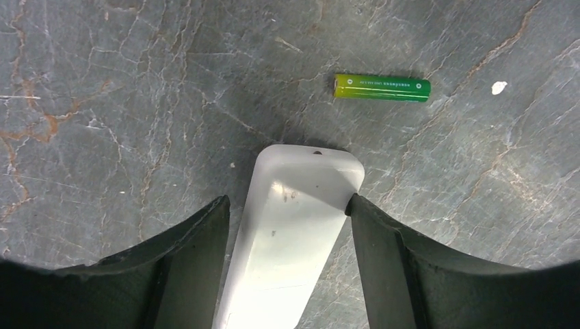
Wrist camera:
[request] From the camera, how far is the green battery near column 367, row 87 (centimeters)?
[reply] 12.8 centimeters
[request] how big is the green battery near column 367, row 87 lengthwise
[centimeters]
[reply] 4.3 centimeters
